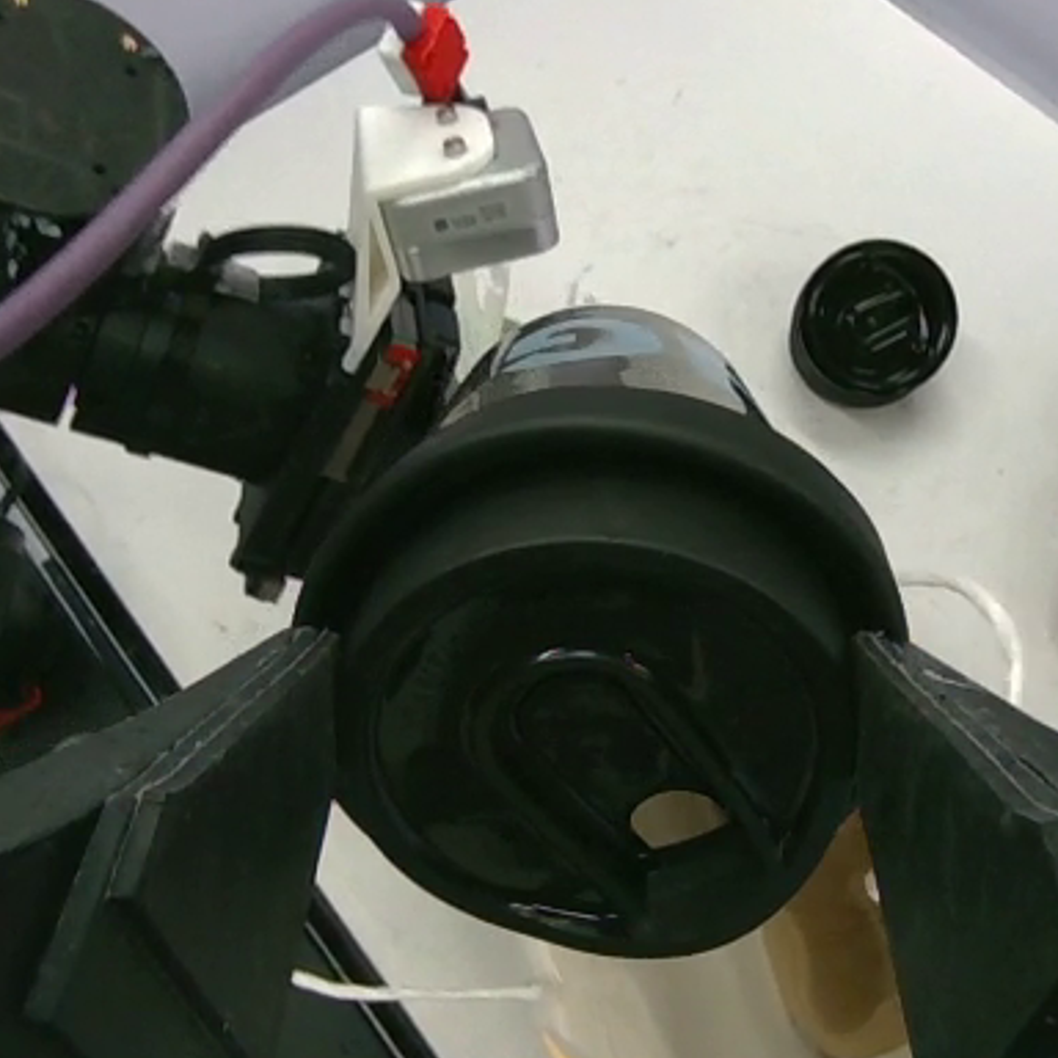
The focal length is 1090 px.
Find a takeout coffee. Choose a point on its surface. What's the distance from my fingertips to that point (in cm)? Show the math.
Where the fingertips would meet: at (576, 593), depth: about 14.9 cm
Takeout coffee: at (604, 420), depth: about 13.5 cm
Ahead = object depth - fingertip depth = 13.5 - 14.9 = -1.4 cm
Right of the fingertips: about 0.4 cm
Down from the fingertips: about -2.3 cm
Straight-line distance = sqrt(ahead^2 + right^2 + down^2) = sqrt((-1.4)^2 + 0.4^2 + (-2.3)^2) = 2.7 cm
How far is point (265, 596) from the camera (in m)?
0.323
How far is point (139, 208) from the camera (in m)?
0.208
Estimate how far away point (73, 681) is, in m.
0.607
